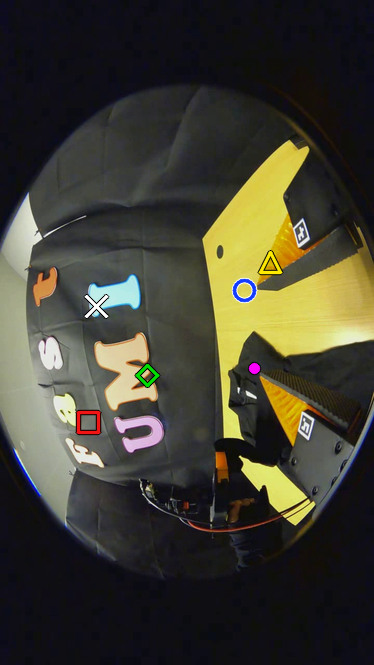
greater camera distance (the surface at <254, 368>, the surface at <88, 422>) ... surface at <88, 422>
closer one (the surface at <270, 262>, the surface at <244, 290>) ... surface at <270, 262>
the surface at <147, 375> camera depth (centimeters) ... 79.4
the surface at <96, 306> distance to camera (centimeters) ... 64.8
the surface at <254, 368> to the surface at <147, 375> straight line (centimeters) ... 58.6
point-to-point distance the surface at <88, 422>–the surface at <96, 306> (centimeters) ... 66.6
